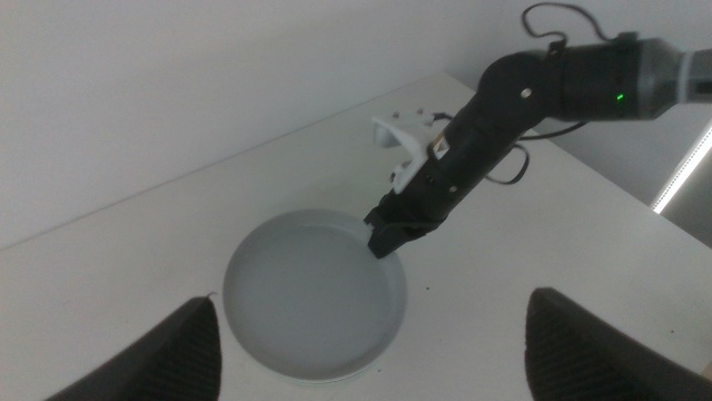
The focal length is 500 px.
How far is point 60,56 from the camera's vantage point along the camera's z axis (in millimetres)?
523

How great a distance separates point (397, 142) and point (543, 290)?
0.39 meters

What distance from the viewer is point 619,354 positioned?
0.281 feet

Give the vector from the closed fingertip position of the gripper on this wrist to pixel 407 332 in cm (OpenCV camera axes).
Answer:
(5.5, 11.9, 45.5)

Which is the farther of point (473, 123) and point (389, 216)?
point (389, 216)

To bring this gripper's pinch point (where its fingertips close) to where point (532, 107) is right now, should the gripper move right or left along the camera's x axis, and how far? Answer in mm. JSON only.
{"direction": "right", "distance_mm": 128}

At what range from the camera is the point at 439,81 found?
93.4 cm

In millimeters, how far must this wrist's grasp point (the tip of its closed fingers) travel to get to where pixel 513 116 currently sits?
308

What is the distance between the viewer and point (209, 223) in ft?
2.21

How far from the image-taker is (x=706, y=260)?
67.6cm

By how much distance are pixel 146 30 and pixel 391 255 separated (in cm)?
38.2

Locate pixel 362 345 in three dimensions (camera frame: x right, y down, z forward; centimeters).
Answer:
(0.7, 16.0, 55.7)

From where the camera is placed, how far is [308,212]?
656mm

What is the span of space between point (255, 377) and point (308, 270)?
0.481 ft

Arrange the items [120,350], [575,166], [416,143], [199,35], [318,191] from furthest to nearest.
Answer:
1. [575,166]
2. [318,191]
3. [199,35]
4. [120,350]
5. [416,143]

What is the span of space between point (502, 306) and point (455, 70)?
544 millimetres

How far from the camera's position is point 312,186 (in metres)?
0.74

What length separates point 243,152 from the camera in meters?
0.78

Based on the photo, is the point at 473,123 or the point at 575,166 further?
the point at 575,166

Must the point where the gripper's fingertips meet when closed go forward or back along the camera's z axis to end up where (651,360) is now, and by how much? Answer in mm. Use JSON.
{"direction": "back", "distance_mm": 36}

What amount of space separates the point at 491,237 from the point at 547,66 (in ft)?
1.14

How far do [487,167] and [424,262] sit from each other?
0.778 ft

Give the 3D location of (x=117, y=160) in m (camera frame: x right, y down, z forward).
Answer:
(-0.302, -0.050, 0.643)

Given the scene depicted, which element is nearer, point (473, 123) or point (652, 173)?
point (473, 123)

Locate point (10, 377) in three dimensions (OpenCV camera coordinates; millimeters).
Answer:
(-349, 178, 508)

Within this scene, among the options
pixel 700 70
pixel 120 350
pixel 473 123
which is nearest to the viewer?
pixel 700 70

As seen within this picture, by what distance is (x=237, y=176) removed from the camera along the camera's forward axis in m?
0.74
